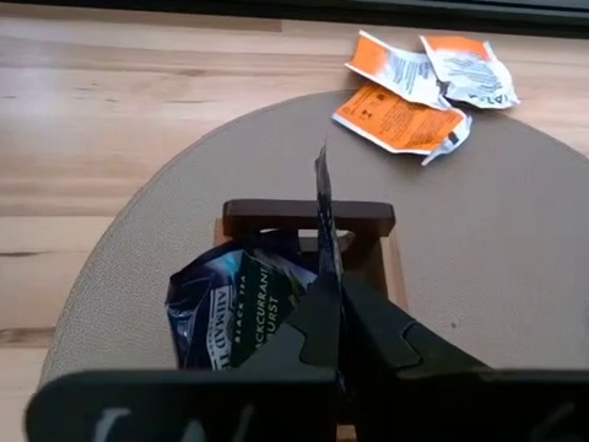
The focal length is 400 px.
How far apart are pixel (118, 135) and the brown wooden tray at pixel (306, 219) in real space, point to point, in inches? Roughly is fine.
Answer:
roughly 6 in
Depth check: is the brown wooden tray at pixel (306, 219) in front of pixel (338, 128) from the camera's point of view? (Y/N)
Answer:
Y
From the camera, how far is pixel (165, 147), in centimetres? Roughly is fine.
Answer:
roughly 24 cm
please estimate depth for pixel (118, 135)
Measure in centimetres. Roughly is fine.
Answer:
roughly 24 cm
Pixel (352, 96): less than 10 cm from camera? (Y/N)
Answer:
N
